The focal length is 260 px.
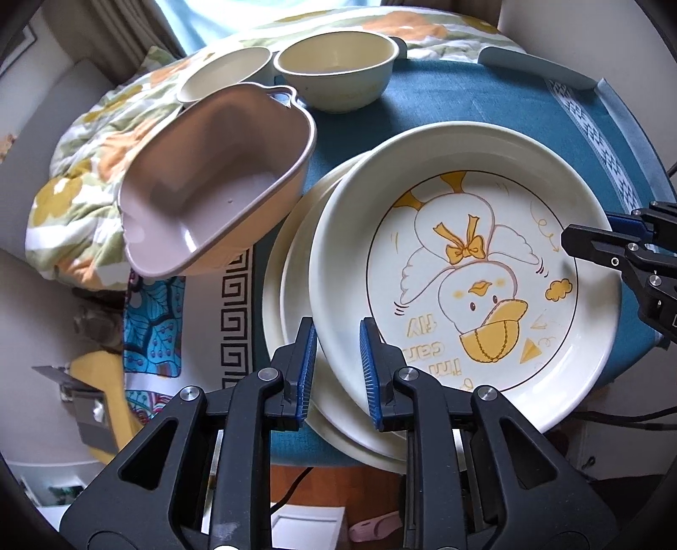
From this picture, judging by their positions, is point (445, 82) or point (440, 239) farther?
point (445, 82)

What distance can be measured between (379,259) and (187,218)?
0.164m

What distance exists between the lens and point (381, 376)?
76 millimetres

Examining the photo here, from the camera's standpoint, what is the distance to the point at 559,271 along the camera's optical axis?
0.119 meters

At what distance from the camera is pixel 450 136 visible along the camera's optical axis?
5.30 inches

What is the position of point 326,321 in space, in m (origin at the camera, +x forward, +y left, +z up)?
(0.110, 0.005, -0.026)

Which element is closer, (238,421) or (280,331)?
(238,421)

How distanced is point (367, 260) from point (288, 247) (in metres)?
0.044

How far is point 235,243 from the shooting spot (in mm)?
135

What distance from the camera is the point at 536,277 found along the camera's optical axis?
123 millimetres

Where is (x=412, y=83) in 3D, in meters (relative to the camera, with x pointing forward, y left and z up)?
(0.225, -0.078, 0.188)

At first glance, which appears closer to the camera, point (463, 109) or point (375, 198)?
point (375, 198)

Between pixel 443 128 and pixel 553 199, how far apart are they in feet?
0.280

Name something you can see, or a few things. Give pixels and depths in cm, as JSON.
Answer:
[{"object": "pink heart-shaped bowl", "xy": [220, 178], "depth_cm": 20.4}, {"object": "yellow duck drawing", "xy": [465, 270], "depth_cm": 13.4}]

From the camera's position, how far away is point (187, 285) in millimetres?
176

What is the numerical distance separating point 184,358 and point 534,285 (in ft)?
0.774

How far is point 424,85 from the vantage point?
8.76 inches

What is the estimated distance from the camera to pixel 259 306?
0.164m
